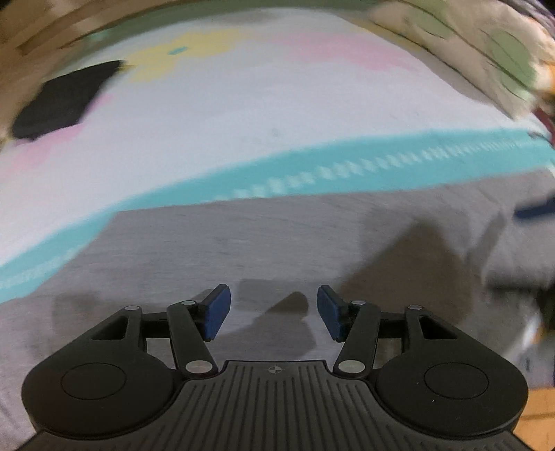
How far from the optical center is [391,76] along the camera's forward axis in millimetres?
358

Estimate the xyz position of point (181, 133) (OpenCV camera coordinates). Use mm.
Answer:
(-106, -114, 279)

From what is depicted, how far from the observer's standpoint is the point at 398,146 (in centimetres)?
26.4

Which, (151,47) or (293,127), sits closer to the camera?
(293,127)

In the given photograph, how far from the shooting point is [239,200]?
0.224 meters

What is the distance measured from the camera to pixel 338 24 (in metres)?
0.512

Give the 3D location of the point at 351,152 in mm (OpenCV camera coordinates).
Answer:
(85, -81, 256)

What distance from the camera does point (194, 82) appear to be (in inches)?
13.53

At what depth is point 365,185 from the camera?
233mm

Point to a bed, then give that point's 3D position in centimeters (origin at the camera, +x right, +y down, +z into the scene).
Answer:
(243, 115), at (-3.4, -13.9, 29.1)

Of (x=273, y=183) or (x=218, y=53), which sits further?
(x=218, y=53)

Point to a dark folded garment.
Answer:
(62, 101)

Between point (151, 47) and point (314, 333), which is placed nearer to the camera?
point (314, 333)

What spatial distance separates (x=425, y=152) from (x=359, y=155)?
9.4 cm

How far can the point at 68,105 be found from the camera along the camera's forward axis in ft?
1.085

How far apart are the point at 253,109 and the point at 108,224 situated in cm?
21.4

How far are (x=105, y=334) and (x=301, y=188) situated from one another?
0.196 metres

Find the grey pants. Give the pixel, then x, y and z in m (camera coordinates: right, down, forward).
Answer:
[278, 250], at (0.005, 0.016, 0.199)

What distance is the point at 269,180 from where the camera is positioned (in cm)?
23.7

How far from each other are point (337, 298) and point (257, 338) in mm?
74
